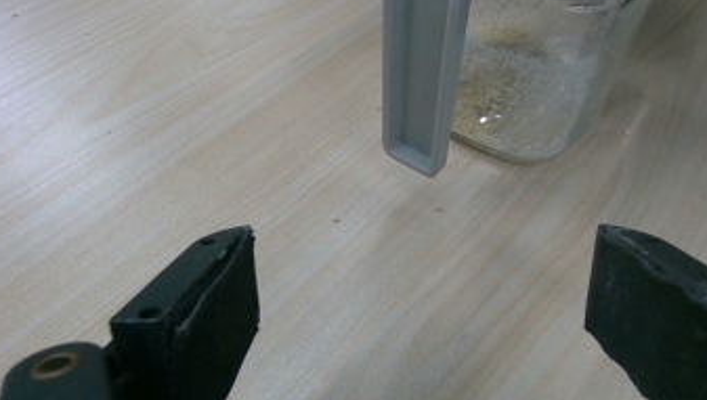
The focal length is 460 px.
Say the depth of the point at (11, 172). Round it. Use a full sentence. From the viewpoint of this photo, the point at (11, 172) is 0.20 metres away.
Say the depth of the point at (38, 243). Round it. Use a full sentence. From the viewpoint of this photo, the point at (38, 243) is 0.18 metres away.
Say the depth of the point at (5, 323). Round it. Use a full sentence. From the viewpoint of this photo, the point at (5, 323) is 0.16 metres away.
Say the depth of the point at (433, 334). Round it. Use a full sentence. From the viewpoint of this photo, the point at (433, 334) is 0.14 metres away.
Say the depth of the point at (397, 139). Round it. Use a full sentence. From the viewpoint of this photo, the point at (397, 139) is 0.15 metres away.
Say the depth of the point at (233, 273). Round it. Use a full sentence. From the viewpoint of this photo, the point at (233, 273) is 0.09 metres away.
